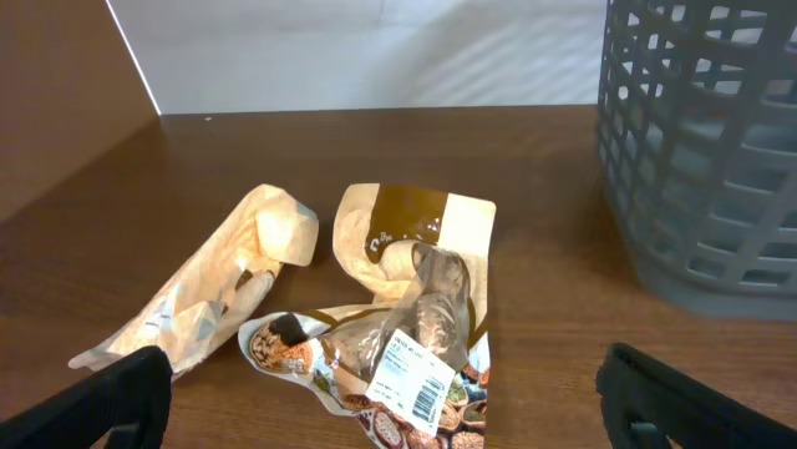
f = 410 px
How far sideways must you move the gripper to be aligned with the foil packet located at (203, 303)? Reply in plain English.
Measured left/right from the fingertips, the foil packet located at (203, 303) sits 12.1 centimetres to the left.
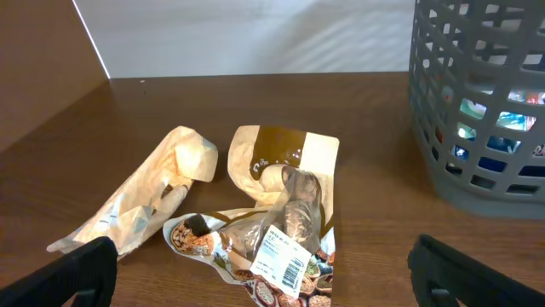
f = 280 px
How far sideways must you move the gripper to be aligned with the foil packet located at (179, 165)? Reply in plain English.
Measured left/right from the fingertips, the foil packet located at (179, 165) sits 11.4 centimetres to the left.
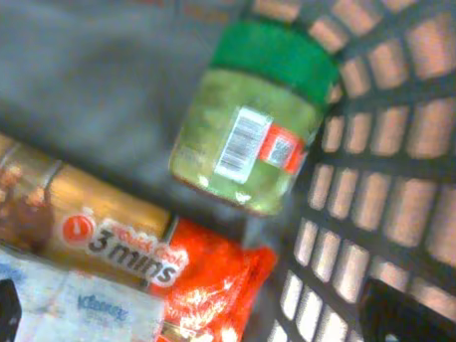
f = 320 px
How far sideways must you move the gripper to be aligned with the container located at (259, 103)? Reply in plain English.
Measured left/right from the fingertips, the container located at (259, 103) sits 3.1 centimetres to the right.
